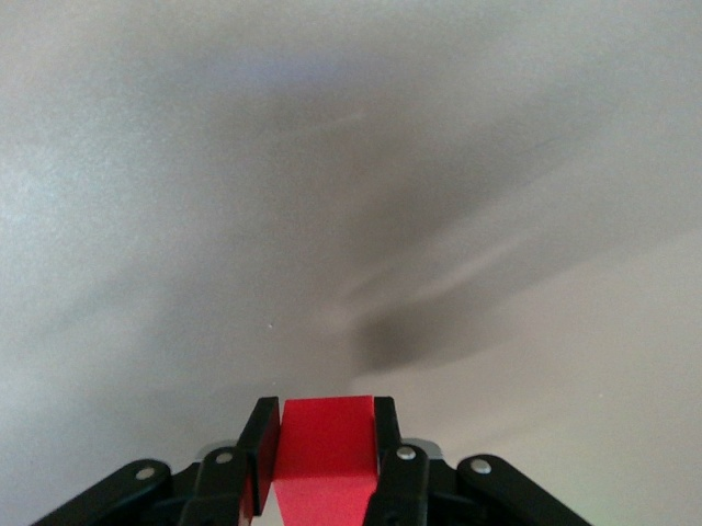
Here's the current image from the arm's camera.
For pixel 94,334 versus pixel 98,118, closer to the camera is pixel 98,118.
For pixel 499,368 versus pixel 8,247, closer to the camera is pixel 8,247.
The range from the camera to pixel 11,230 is 166 millimeters.
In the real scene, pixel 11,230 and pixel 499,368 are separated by 221 millimeters, point to point.
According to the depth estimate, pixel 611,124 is 148 millimeters from the camera.
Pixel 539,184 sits 159 millimeters from the camera.
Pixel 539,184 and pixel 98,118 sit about 160 millimeters from each other.
